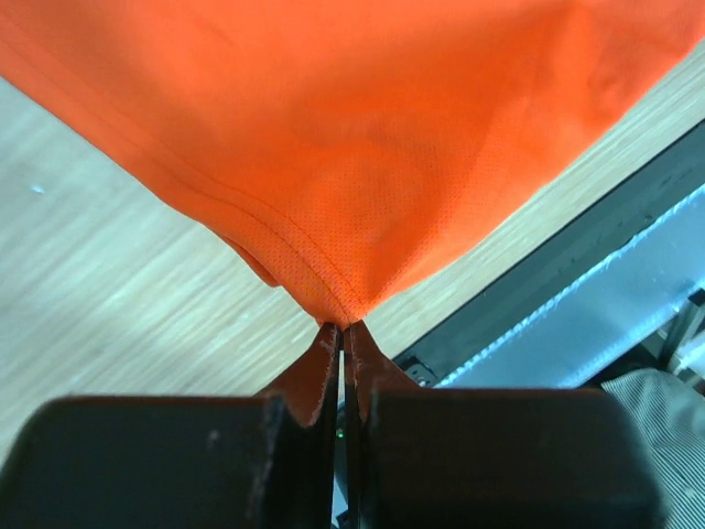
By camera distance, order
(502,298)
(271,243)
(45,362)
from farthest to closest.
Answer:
(502,298) → (45,362) → (271,243)

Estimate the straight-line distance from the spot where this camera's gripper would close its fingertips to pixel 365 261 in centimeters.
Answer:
2.2

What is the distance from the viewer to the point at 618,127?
0.31 metres

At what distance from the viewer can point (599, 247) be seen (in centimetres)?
43.0

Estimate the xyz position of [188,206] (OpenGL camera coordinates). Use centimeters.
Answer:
(-6.4, 2.4, -16.8)

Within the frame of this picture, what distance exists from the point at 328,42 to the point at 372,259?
90mm

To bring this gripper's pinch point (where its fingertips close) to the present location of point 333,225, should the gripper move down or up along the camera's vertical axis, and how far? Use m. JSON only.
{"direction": "up", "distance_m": 0.033}

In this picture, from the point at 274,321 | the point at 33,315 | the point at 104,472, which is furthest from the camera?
the point at 274,321

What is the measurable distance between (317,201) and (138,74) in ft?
0.25

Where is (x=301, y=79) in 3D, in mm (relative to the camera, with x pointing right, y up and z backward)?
(-21, 76, -175)

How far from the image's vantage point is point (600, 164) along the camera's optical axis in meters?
0.34

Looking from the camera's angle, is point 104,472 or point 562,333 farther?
point 562,333

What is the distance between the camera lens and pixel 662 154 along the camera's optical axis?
1.216 feet

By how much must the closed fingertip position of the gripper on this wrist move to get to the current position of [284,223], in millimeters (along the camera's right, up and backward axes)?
(-21, 34, -5)

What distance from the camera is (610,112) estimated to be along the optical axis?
0.23 meters

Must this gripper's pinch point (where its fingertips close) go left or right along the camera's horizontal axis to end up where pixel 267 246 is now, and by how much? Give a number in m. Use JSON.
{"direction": "left", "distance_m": 0.027}

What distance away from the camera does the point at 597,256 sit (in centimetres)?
44.1

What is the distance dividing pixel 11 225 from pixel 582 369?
0.81 meters

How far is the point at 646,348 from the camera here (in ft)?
3.00

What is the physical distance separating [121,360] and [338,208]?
0.532 ft

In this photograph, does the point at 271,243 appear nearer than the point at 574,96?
Yes

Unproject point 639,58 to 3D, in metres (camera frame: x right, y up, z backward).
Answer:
(0.151, 0.110, -0.225)

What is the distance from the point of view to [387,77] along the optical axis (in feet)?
0.62

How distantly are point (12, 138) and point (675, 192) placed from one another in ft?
1.71

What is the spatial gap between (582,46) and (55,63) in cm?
22.8

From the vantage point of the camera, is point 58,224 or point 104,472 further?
point 58,224

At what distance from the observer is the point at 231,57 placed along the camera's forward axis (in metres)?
0.16
